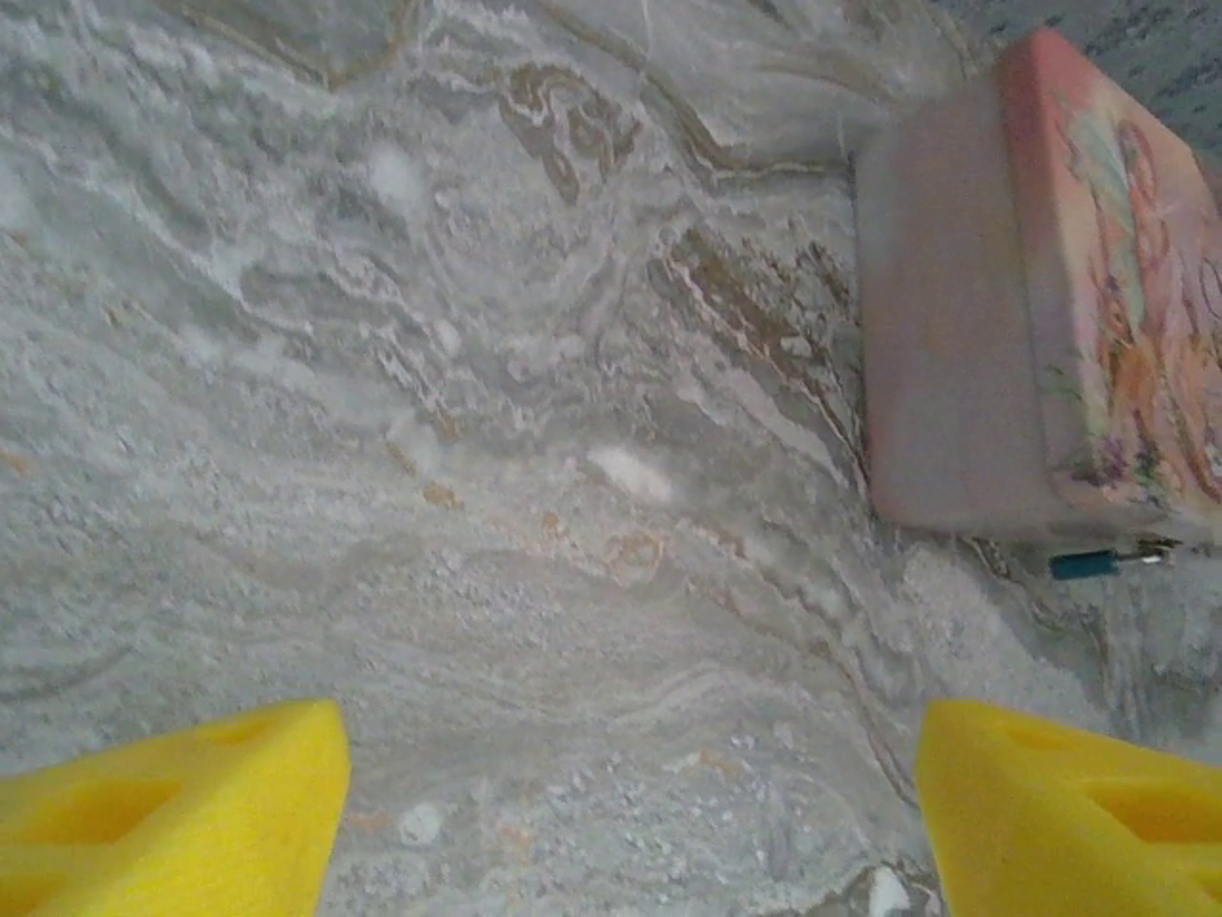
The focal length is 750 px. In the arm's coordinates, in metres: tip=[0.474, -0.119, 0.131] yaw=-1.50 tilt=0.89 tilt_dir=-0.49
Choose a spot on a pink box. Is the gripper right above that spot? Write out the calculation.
Pink box: at (1041, 224)
Going straight down, the gripper lands at: (382, 705)
Offset right in the picture ≈ 0.182 m
Offset up in the picture ≈ 0.151 m
Picture right, in the arm's axes = (cos(yaw), sin(yaw)) = (cos(-1.50), sin(-1.50)) = (0.071, -0.997)
Picture up, in the arm's axes = (-sin(yaw), cos(yaw)) = (0.997, 0.071)
Move = offset right × picture right + offset up × picture up = 0.182 × (0.071, -0.997) + 0.151 × (0.997, 0.071) = (0.163, -0.171) m
Goal = tip + move = (0.474, -0.119) + (0.163, -0.171) = (0.637, -0.290) m
Length of the move = √(0.163² + (-0.171)²) = 0.236 m
Lined up (within 0.02 m)? 0.236 ≥ 0.02, so no
